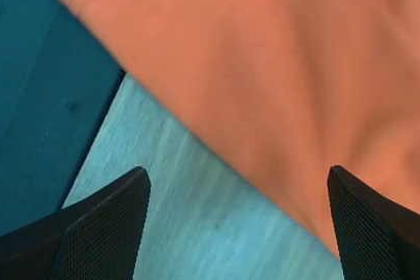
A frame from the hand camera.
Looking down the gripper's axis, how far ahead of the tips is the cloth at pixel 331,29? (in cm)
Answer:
Around 8 cm.
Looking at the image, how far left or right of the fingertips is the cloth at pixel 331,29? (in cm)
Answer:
Right by 4 cm.
